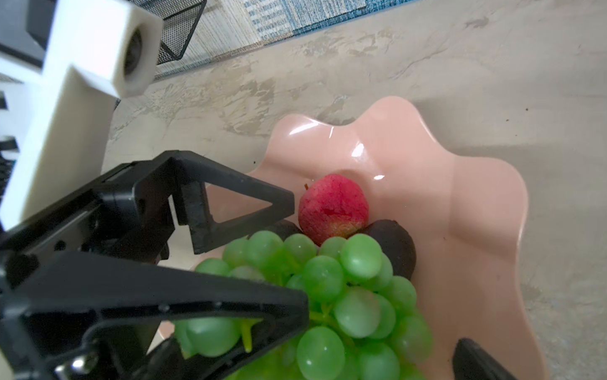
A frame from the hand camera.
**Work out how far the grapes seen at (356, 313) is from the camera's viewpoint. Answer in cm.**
11.6

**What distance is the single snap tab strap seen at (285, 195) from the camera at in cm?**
single snap tab strap not visible

